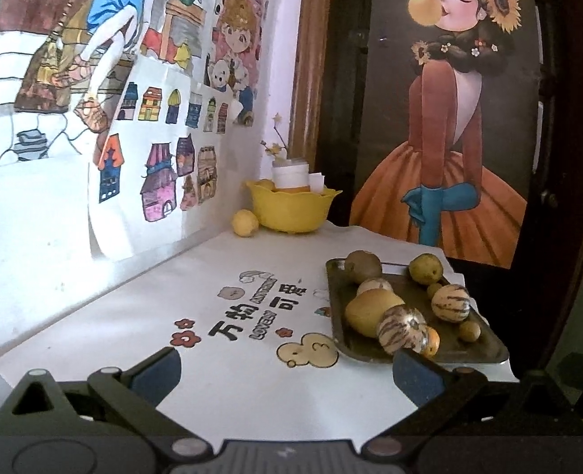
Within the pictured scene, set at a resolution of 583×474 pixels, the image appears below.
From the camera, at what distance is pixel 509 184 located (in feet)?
2.961

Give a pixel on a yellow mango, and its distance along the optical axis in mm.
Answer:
[367, 311], 328 mm

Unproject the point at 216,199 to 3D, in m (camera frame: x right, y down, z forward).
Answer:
(-0.144, -0.074, 0.628)

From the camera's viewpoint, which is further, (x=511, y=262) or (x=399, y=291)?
(x=511, y=262)

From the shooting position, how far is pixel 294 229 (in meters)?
0.714

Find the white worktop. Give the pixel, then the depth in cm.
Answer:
(212,389), 24.3 cm

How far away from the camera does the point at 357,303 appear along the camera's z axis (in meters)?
0.343

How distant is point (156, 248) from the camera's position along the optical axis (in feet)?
1.534

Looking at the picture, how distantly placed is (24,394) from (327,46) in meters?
0.959

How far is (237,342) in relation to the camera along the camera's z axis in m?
0.316

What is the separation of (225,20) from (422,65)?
2.141 ft

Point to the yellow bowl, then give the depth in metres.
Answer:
(293, 213), 0.692 metres

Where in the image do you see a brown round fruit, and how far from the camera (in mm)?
(363, 266), 478 mm

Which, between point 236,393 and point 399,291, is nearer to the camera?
point 236,393

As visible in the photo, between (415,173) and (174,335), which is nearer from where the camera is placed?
(174,335)

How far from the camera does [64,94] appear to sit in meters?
0.253

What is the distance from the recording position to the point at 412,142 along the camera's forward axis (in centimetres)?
95.9

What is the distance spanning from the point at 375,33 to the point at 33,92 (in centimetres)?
99.5

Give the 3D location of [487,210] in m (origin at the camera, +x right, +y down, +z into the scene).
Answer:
(0.636, -0.099, 0.942)

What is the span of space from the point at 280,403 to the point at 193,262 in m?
0.316

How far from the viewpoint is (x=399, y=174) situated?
994mm
